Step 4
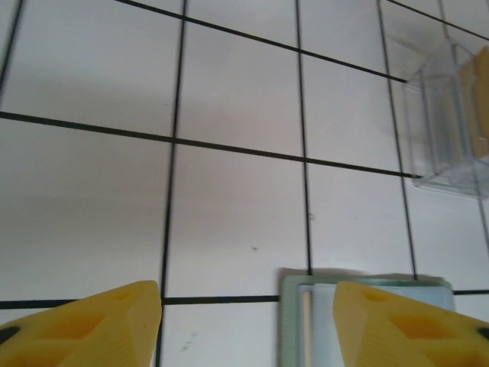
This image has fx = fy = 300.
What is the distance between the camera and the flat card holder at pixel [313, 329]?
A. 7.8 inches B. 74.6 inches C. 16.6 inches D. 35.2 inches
A
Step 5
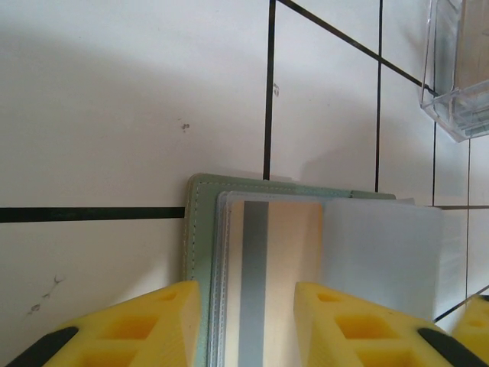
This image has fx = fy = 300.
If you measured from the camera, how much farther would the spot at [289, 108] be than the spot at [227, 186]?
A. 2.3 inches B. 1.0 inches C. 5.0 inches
B
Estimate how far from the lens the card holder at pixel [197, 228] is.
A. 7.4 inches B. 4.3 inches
B
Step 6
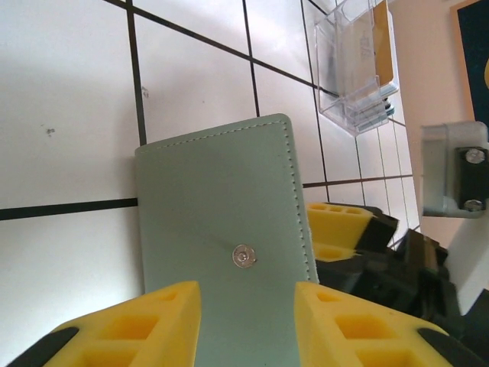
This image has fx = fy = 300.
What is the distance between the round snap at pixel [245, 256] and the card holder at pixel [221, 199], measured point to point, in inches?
0.8 inches
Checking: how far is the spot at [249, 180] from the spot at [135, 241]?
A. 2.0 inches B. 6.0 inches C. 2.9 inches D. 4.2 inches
C
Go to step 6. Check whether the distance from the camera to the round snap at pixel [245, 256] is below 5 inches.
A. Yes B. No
A
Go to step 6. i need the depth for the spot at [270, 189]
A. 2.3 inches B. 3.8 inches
B
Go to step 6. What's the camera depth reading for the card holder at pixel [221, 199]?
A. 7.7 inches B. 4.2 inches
B
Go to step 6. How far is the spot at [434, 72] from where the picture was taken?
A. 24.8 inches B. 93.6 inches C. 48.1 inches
A
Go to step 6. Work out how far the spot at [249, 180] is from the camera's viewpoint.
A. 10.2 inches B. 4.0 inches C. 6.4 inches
B
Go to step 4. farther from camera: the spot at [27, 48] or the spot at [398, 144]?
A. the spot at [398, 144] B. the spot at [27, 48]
A
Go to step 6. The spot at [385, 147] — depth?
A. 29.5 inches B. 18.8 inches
B
